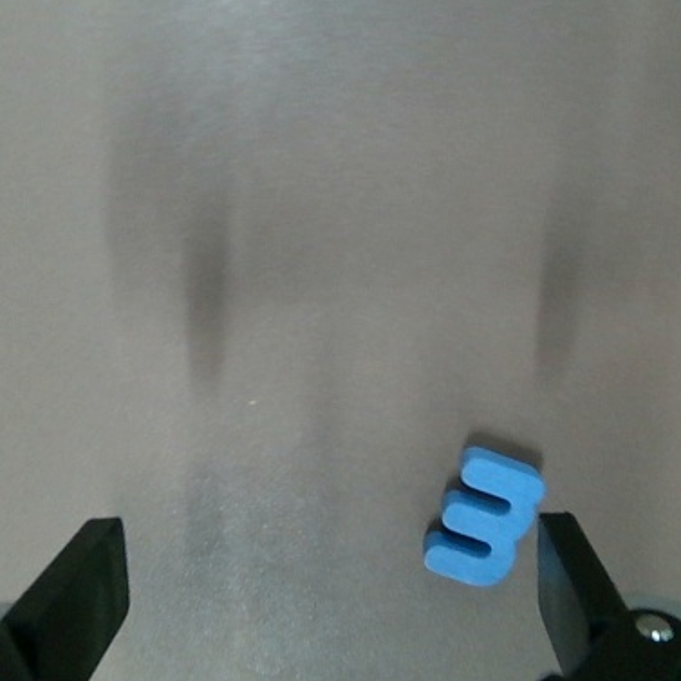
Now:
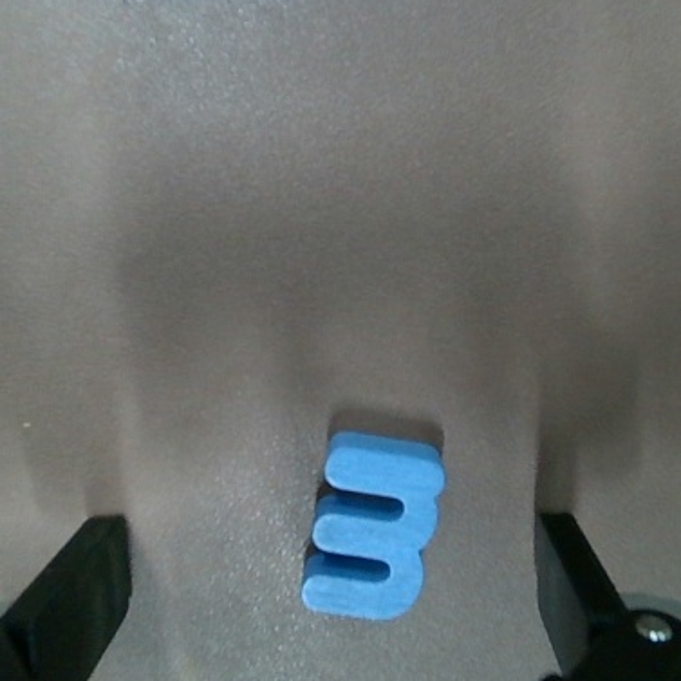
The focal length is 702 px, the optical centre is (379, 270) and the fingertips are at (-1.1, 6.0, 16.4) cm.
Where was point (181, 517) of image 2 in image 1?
[343, 487]
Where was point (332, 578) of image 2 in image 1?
[449, 550]
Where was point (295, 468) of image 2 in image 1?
[434, 466]
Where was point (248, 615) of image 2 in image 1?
[379, 566]
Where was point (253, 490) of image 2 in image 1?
[402, 477]
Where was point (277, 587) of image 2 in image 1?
[407, 550]
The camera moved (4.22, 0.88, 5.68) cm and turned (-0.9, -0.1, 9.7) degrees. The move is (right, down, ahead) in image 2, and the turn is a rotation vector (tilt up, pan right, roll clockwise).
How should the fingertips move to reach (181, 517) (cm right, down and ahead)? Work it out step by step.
In image 1: (343, 487)
Lens distortion: small
With the camera's turn undone = (343, 487) rotated by (0.9, 0.1, -9.7) degrees = (380, 478)
Parallax in x = 380 - 181 = 199 px
Pixels from centre = 380 - 379 = 1 px
Depth = (focal length * move right - pixels from centre * move ahead) / parallax = (702 * 4.22 - 1 * 5.68) / 199 = (2962.44 - 5.68) / 199 = 2956.76 / 199 = 14.9 cm
Right of the camera = (x - centre x) * depth / focal length = (181 - 379) * 14.9 / 702 = -4.2 cm
Down from the camera = (y - centre y) * depth / focal length = (517 - 270) * 14.9 / 702 = 5.2 cm
Offset = (right, down, depth) - fingertips = (-4.2, 5.2, 14.9) - (-1.1, 6.0, 16.4) = (-3.1, -0.8, -1.5) cm
Would the fingertips close on that exact spot? maybe
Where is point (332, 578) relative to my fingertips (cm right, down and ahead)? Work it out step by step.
In image 1: (449, 550)
Lens distortion: small
With the camera's turn undone = (449, 550) rotated by (0.9, 0.1, -9.7) degrees = (495, 522)
Parallax in x = 495 - 332 = 163 px
Pixels from centre = 495 - 379 = 116 px
Depth = (focal length * move right - pixels from centre * move ahead) / parallax = (702 * 4.22 - 116 * 5.68) / 163 = (2962.44 - 658.88) / 163 = 2303.56 / 163 = 14.1 cm
Right of the camera = (x - centre x) * depth / focal length = (332 - 379) * 14.1 / 702 = -0.9 cm
Down from the camera = (y - centre y) * depth / focal length = (578 - 270) * 14.1 / 702 = 6.2 cm
Offset = (right, down, depth) - fingertips = (-0.9, 6.2, 14.1) - (-1.1, 6.0, 16.4) = (0.2, 0.2, -2.3) cm
Would the fingertips close on that exact spot? yes
